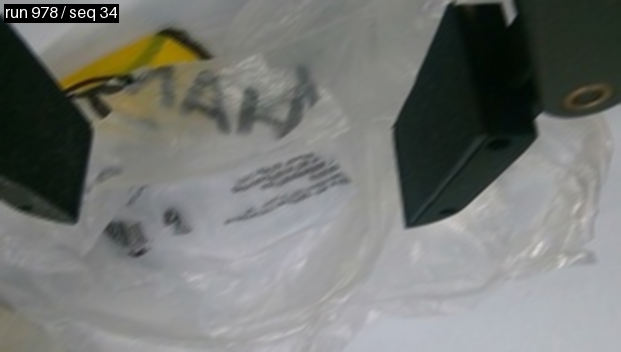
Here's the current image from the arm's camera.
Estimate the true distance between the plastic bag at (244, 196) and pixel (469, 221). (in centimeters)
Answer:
12.3 centimetres
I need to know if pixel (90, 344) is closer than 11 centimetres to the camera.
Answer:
no
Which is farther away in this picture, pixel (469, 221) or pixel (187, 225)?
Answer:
pixel (187, 225)
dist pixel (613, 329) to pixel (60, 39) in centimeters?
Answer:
38.1 centimetres
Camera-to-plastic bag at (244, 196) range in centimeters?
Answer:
26.6 centimetres
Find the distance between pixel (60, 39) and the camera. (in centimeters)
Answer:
22.1 centimetres
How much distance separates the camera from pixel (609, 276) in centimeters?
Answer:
29.0 centimetres
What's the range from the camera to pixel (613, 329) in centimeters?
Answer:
31.9 centimetres
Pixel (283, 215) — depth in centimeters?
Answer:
27.1 centimetres
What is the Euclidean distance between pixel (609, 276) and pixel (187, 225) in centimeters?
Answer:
25.8 centimetres
